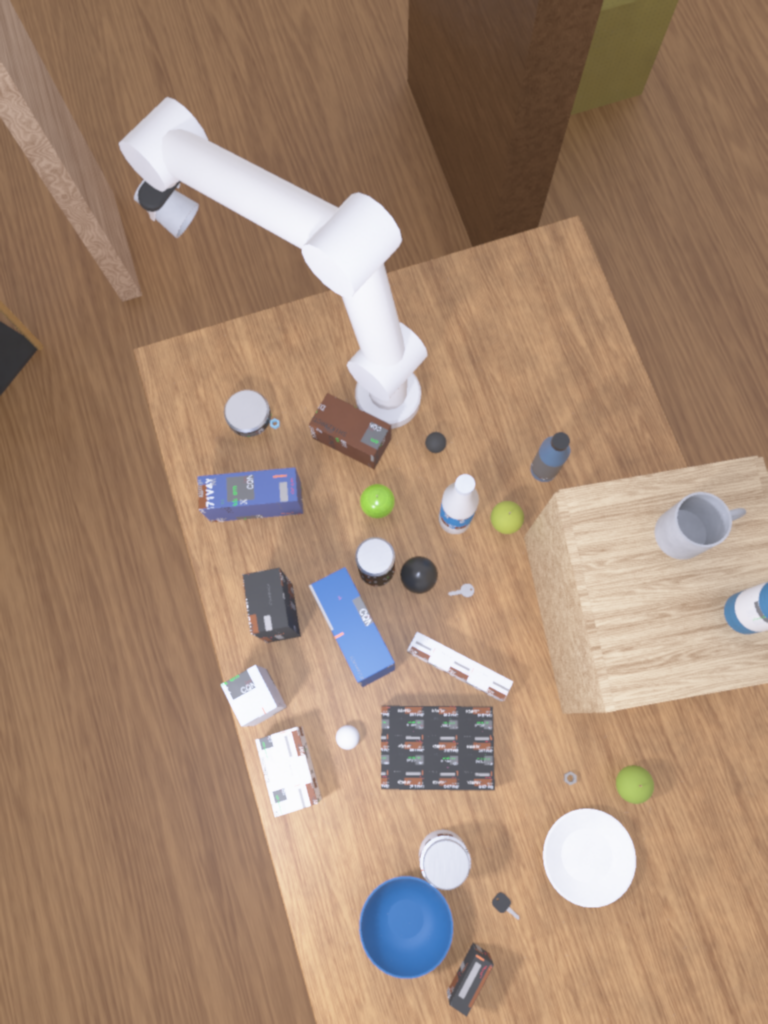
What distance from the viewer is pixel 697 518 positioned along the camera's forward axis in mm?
1195

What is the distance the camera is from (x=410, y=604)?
1.48 m

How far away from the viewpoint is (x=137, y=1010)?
2084 mm

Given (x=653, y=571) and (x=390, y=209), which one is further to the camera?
(x=390, y=209)

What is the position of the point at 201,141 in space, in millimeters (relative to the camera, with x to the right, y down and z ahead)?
(-273, -554, 1241)

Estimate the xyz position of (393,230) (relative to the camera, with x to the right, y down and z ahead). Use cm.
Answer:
(1.3, -37.7, 111.0)

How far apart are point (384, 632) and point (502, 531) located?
27.6 cm

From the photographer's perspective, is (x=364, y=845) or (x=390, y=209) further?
(x=390, y=209)

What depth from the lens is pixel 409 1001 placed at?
132.9 centimetres

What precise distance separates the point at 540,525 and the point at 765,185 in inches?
75.05

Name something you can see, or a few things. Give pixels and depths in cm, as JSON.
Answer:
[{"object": "mug", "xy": [696, 524], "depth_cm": 119.3}]

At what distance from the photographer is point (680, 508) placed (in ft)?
3.91

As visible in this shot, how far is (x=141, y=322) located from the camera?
254.0 cm

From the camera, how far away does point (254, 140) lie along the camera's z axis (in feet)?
8.82

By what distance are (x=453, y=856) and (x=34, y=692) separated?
1457 millimetres

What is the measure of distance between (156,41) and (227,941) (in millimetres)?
2783

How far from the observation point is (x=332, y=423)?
1.48 m

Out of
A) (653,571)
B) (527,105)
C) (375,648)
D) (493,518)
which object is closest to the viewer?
(653,571)
